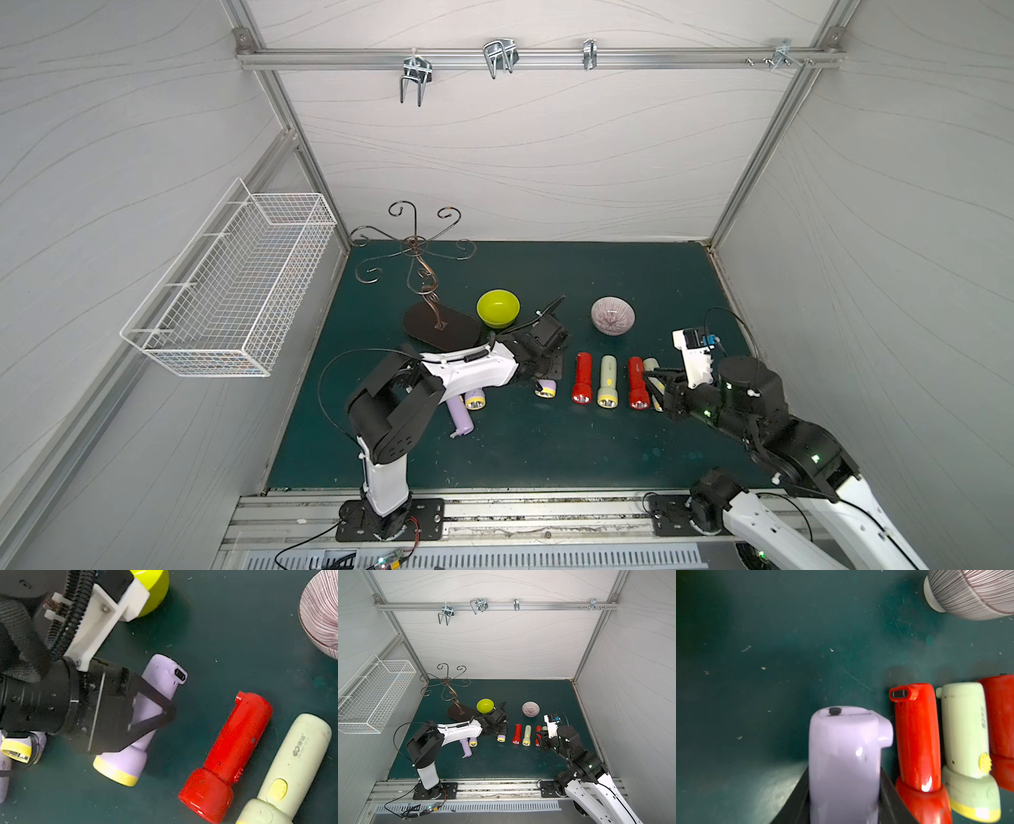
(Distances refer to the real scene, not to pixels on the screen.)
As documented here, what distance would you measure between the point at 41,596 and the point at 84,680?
8.3cm

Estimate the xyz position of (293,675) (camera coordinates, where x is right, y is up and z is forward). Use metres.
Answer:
(0.138, 0.022, 0.370)

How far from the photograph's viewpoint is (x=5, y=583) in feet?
0.606

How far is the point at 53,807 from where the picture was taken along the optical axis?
408 mm

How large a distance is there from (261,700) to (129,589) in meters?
0.159

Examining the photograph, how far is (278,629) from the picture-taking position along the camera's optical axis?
405 mm

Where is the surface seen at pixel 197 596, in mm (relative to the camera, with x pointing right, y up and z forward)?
(43, 131, 477)

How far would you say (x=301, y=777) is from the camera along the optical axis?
287 millimetres

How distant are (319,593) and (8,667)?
0.963 ft

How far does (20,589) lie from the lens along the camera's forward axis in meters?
0.189

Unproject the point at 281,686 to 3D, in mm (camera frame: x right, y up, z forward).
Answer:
(125, 11, 370)

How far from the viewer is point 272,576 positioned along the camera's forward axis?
17.47 inches

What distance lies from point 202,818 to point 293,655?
0.193 metres

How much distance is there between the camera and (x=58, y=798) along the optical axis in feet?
1.351

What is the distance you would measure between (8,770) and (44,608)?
30.2cm

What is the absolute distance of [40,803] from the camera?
0.418m

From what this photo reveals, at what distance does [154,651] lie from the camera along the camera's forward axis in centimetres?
46.0
